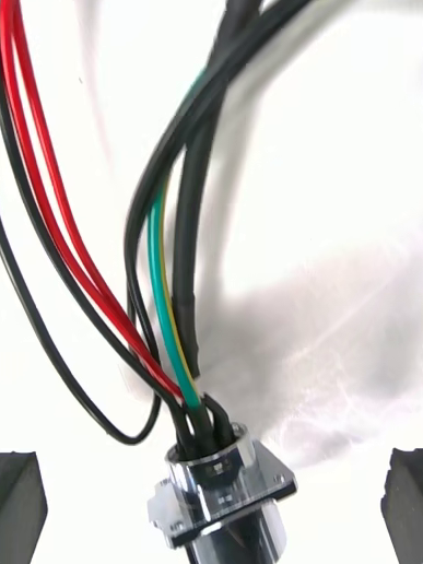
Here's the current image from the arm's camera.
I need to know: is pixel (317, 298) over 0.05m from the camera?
yes
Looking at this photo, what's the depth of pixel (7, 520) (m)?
0.08m
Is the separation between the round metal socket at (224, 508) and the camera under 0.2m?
yes
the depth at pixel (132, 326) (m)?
0.10m
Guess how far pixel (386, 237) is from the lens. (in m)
0.09m
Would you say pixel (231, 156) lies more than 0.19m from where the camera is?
no
